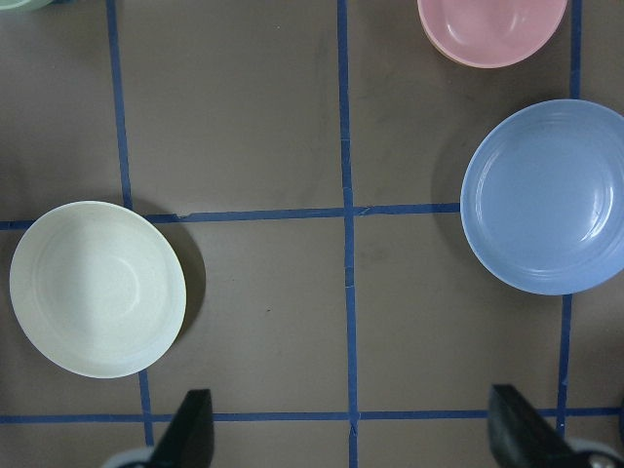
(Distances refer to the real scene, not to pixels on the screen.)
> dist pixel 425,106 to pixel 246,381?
~36.8 centimeters
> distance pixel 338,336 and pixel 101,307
~27.3 centimeters
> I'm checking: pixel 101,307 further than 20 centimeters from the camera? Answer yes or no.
Yes
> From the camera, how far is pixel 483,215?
~48.1 centimeters
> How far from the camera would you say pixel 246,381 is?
~53.0 centimeters
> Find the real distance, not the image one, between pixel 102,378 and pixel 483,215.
~47.4 centimeters
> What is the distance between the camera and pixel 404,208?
~49.3 centimeters
